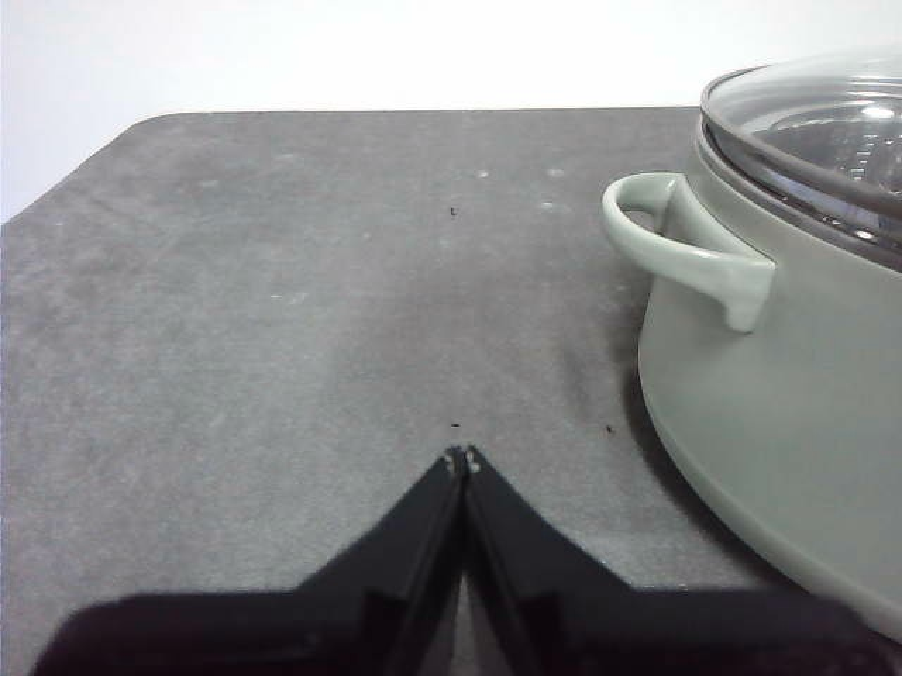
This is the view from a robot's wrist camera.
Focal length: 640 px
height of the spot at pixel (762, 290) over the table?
112 mm.
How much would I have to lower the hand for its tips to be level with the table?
110 mm.
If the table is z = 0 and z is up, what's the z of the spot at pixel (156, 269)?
0 mm.
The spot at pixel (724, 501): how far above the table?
31 mm.
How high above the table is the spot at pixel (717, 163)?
134 mm.
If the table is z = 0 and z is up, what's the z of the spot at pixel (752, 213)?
128 mm.
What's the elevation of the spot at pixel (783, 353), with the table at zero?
96 mm.
